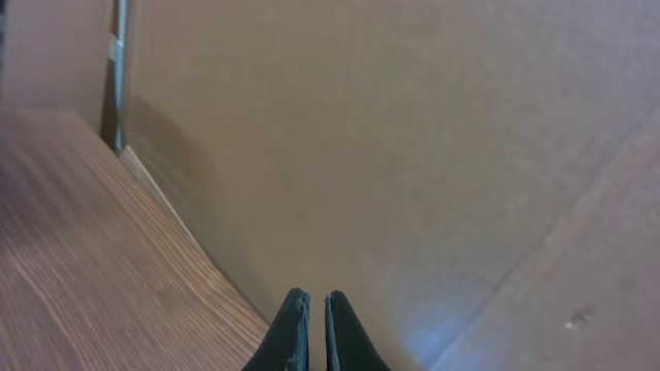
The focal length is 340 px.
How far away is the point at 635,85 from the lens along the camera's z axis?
171 mm

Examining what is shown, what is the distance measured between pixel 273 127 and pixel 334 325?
0.955 feet

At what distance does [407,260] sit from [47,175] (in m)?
0.499

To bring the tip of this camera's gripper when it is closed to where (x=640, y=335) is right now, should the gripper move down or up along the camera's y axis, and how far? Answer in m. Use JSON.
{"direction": "down", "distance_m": 0.051}

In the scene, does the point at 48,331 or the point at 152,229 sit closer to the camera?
the point at 48,331

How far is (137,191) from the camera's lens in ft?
1.634

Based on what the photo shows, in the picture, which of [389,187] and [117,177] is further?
[117,177]

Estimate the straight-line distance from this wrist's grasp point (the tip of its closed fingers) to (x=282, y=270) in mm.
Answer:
290

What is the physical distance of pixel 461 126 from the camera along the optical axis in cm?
22.8

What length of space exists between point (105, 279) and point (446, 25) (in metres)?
0.409

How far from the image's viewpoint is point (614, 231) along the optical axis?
186 mm

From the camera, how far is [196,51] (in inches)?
15.93

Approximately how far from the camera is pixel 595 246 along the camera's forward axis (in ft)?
0.633

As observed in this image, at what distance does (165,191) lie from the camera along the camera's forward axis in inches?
20.32

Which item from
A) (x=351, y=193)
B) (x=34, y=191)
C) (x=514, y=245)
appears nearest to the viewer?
(x=514, y=245)

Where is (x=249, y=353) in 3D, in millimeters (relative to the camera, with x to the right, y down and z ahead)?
(-82, 178, 349)

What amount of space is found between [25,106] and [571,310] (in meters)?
0.863

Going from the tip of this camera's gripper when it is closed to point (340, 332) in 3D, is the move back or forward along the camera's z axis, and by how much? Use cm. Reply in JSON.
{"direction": "back", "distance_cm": 2.6}

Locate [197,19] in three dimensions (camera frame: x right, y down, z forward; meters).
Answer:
(-0.153, -0.195, 0.392)

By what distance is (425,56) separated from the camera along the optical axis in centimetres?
23.4

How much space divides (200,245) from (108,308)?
136 mm

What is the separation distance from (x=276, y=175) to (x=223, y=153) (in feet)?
0.312

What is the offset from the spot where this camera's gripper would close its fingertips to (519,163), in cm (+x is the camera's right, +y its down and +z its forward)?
(12.1, -4.8, 11.5)

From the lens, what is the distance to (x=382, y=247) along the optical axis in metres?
0.286

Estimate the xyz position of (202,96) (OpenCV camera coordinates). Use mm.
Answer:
(-155, -109, 414)

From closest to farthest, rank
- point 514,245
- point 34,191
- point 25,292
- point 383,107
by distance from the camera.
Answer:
1. point 514,245
2. point 383,107
3. point 25,292
4. point 34,191

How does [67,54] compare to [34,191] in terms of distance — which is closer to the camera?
[34,191]
